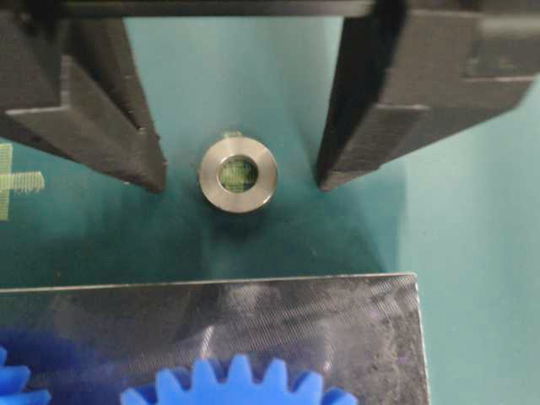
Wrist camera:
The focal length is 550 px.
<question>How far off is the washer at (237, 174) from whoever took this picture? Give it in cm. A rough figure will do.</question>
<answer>Looks like 17 cm.</answer>
